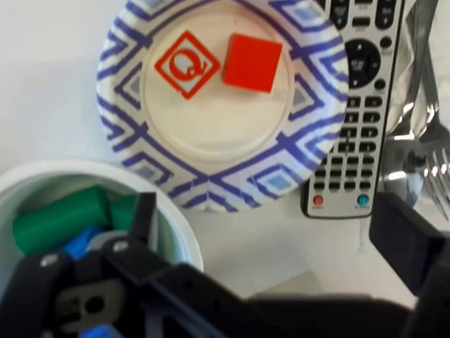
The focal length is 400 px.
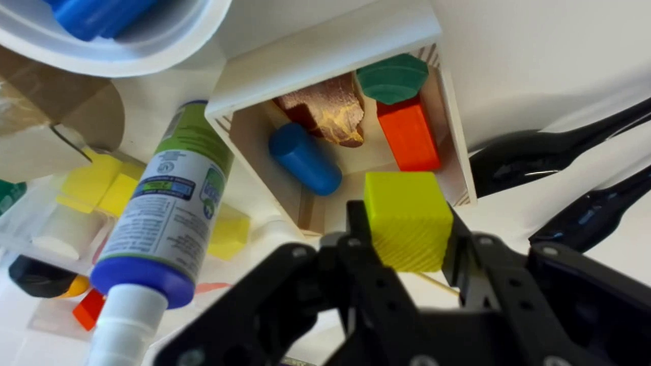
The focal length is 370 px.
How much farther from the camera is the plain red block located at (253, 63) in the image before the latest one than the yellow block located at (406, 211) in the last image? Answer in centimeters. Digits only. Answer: 10.3
